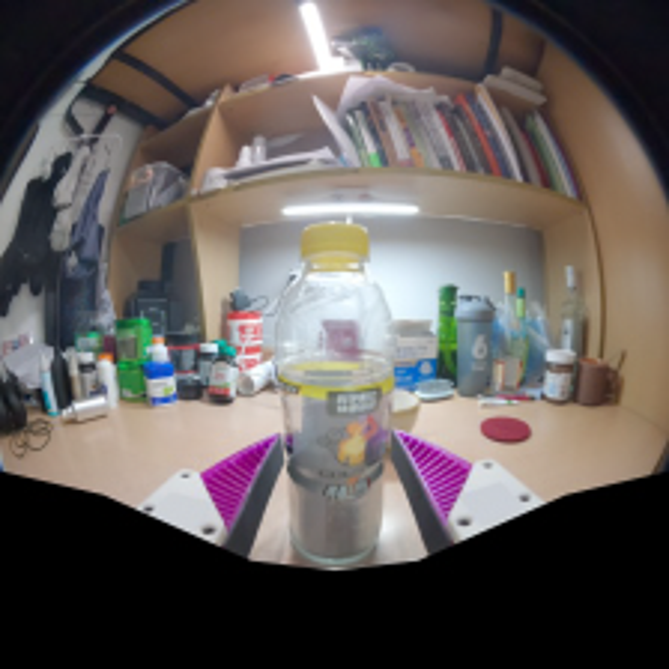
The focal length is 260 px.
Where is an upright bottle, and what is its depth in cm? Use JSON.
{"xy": [333, 383], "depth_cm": 12.6}
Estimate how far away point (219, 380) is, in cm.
49.3
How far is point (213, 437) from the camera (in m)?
0.342
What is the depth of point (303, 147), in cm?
80.0
